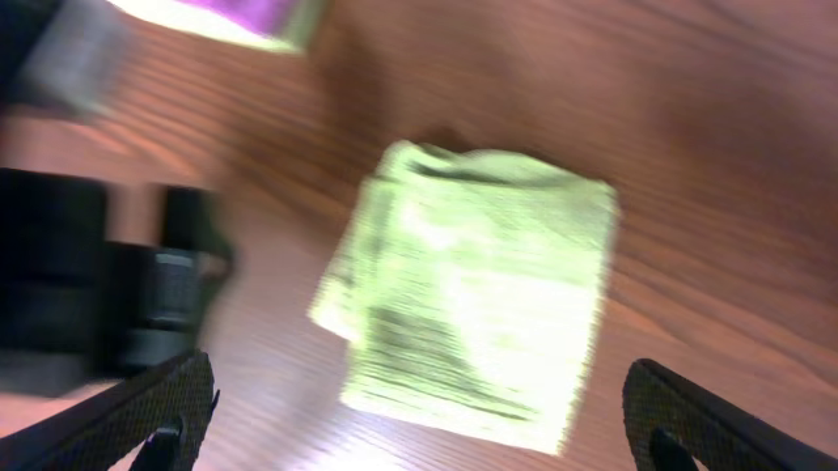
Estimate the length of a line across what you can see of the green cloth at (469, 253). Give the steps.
Physical size ≈ 17.0 cm
Endpoints: (429, 426), (494, 151)
Size in pixels = √((494 − 429)² + (426 − 151)²) = 283 px
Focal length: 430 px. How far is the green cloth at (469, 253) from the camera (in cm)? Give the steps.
Depth = focal length × physical size / size in pixels = 430 × 17.0 / 283 = 25.8 cm
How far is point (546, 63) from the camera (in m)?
0.299
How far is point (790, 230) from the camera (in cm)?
26.6
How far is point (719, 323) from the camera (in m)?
0.262
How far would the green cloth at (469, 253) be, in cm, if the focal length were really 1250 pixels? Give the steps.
Depth = focal length × physical size / size in pixels = 1250 × 17.0 / 283 = 75.1 cm
